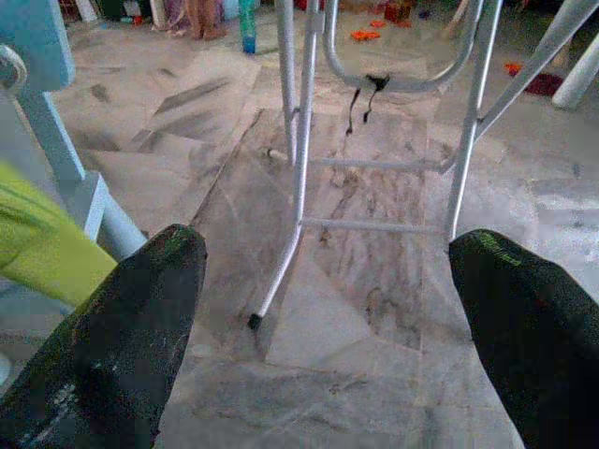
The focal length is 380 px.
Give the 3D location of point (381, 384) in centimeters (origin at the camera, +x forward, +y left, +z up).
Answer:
(73.8, -15.9, -32.3)

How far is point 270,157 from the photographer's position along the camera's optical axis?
1197 mm

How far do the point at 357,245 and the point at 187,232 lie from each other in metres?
0.884

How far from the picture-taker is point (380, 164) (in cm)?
103.9

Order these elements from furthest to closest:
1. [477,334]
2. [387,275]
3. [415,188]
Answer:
[415,188] > [387,275] > [477,334]

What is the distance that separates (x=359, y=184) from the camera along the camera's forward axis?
1104 millimetres

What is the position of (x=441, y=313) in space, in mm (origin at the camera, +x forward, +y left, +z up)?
(838, -313, -208)

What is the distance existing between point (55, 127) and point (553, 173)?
4.242ft

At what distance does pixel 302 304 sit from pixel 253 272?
0.144 metres

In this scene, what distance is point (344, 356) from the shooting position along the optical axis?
77.4 cm

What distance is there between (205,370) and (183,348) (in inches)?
28.89

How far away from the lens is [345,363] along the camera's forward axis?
2.511 feet

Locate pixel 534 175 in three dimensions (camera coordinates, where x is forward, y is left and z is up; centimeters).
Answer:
(114.3, -71.2, 13.5)

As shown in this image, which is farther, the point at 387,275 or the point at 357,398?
the point at 387,275

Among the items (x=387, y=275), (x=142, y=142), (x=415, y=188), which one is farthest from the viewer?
(x=142, y=142)

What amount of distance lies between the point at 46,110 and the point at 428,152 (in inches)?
40.11

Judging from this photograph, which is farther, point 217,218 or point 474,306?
point 217,218

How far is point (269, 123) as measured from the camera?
1.317 metres

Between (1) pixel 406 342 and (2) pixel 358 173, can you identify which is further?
(2) pixel 358 173

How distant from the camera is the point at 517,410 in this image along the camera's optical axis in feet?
0.244

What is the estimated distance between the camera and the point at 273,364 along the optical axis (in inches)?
30.00

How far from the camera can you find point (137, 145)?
4.043 feet

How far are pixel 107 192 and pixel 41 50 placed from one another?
278 mm
